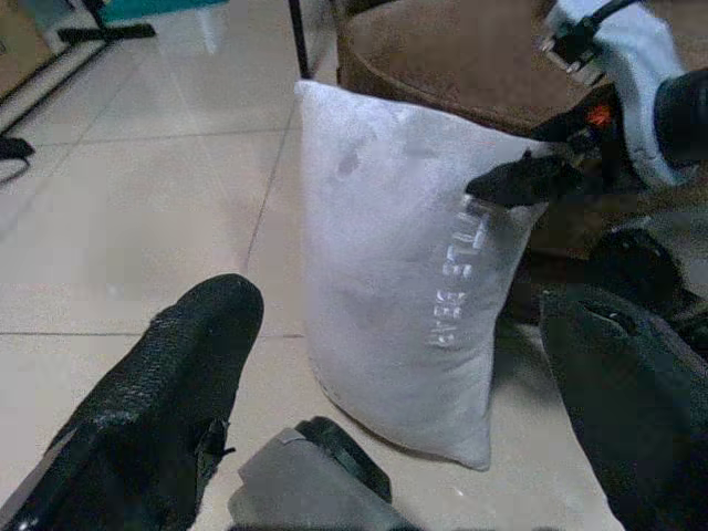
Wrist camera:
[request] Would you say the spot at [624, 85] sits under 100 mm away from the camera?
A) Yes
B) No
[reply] B) No
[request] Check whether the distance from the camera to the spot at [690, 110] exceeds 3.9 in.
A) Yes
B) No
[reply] A) Yes
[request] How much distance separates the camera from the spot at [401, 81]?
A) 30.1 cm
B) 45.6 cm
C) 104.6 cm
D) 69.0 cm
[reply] B) 45.6 cm
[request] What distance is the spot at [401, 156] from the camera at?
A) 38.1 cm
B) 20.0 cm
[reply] A) 38.1 cm
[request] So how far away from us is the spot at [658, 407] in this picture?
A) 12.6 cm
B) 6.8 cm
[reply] B) 6.8 cm
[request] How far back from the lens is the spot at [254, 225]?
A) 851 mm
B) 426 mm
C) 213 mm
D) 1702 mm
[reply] A) 851 mm
